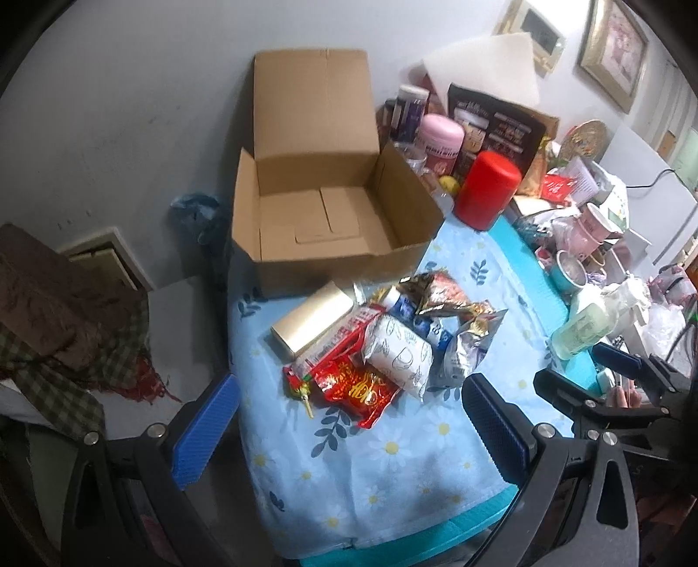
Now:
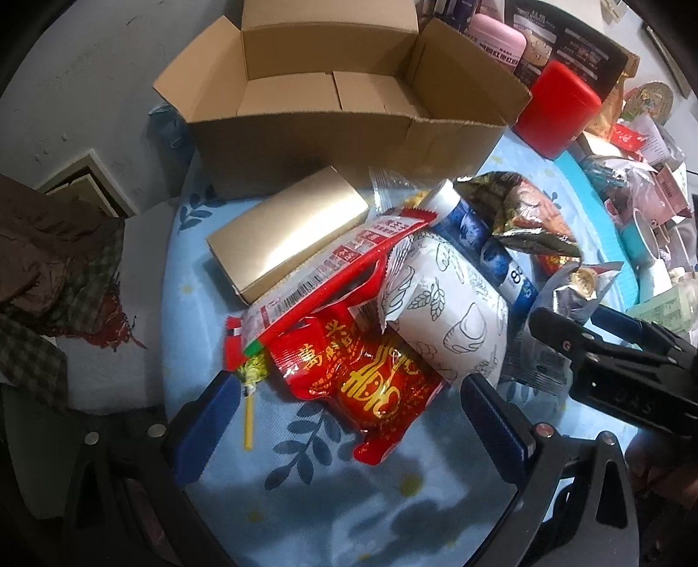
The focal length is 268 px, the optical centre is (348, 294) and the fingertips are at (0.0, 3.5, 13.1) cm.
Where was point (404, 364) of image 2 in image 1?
[377, 380]
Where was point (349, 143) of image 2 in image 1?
[340, 269]
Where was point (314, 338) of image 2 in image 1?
[334, 371]
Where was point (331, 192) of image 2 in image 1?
[332, 298]
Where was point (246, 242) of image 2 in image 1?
[293, 327]
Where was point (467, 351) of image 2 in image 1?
[403, 369]
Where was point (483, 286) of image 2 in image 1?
[413, 338]
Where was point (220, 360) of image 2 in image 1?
[282, 389]
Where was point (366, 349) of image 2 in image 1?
[358, 375]
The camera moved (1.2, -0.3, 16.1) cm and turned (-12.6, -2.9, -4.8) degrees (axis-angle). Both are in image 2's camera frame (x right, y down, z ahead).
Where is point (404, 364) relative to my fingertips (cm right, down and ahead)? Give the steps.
In image 1: (377, 380)
Lens distortion: too large to triangulate
Depth: about 14.0 cm
Right of the camera: about 3.0 cm
Down from the camera: about 3.8 cm
From the fingertips = (right, down, depth) - fingertips = (3.0, 3.8, 14.0) - (0.0, 3.5, 13.1) = (3.0, 0.3, 0.9) cm
If I closed now, would that point be between the fingertips? maybe
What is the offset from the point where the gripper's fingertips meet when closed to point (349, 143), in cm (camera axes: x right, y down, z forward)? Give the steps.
In image 1: (340, 269)
Lens distortion: too large to triangulate
Depth: about 15.7 cm
Right of the camera: about 0.1 cm
Down from the camera: about -10.0 cm
From the fingertips = (right, down, depth) - fingertips = (0.1, -10.0, 15.7) - (0.0, 3.5, 13.1) = (0.1, -13.5, 2.6) cm
If I closed now, would that point be between the fingertips? no
